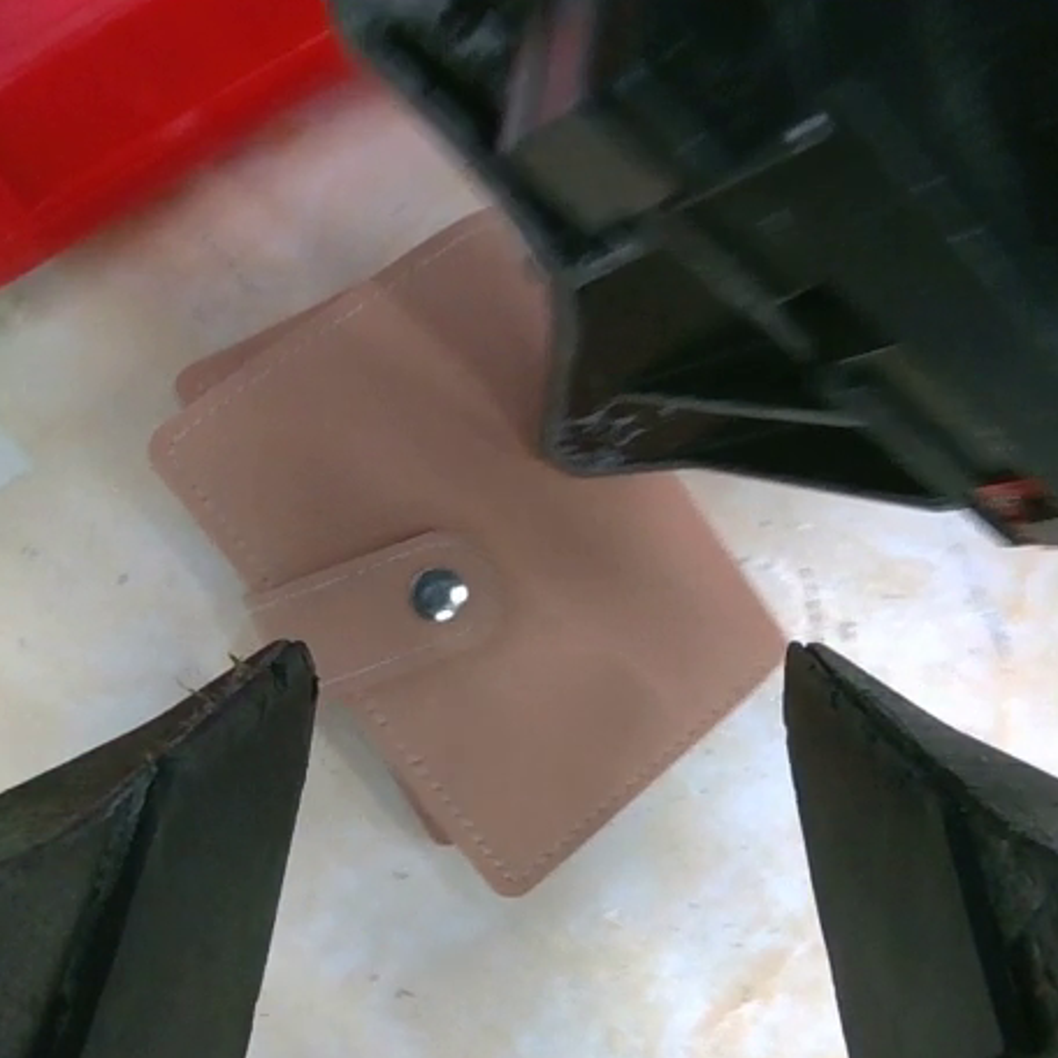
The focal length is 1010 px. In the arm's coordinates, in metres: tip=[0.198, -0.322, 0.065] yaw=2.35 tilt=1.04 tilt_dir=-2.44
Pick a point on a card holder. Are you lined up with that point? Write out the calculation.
Card holder: pixel (525, 611)
Where the gripper would land if lowered vertically: (525, 677)
Offset right in the picture ≈ 0.000 m
Offset up in the picture ≈ 0.011 m
Picture right, in the arm's axes = (cos(yaw), sin(yaw)) = (cos(2.35), sin(2.35)) = (-0.703, 0.711)
Picture up, in the arm's axes = (-sin(yaw), cos(yaw)) = (-0.711, -0.703)
Move = offset right × picture right + offset up × picture up = 0.000 × (-0.703, 0.711) + 0.011 × (-0.711, -0.703) = (-0.008, -0.008) m
New position = tip + move = (0.198, -0.322) + (-0.008, -0.008) = (0.190, -0.330) m
Distance to move = √((-0.008)² + (-0.008)²) = 0.011 m
Lined up (within 0.02 m)? 0.011 < 0.02, so yes
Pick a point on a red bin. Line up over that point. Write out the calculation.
Red bin: pixel (19, 100)
Where the gripper would land if lowered vertically: (525, 677)
Offset right in the picture ≈ -0.080 m
Offset up in the picture ≈ 0.085 m
Picture right, in the arm's axes = (cos(yaw), sin(yaw)) = (cos(2.35), sin(2.35)) = (-0.703, 0.711)
Picture up, in the arm's axes = (-sin(yaw), cos(yaw)) = (-0.711, -0.703)
Move = offset right × picture right + offset up × picture up = -0.080 × (-0.703, 0.711) + 0.085 × (-0.711, -0.703) = (-0.004, -0.117) m
New position = tip + move = (0.198, -0.322) + (-0.004, -0.117) = (0.194, -0.439) m
Distance to move = √((-0.004)² + (-0.117)²) = 0.117 m
Lined up already (within 0.02 m)? 0.117 ≥ 0.02, so no
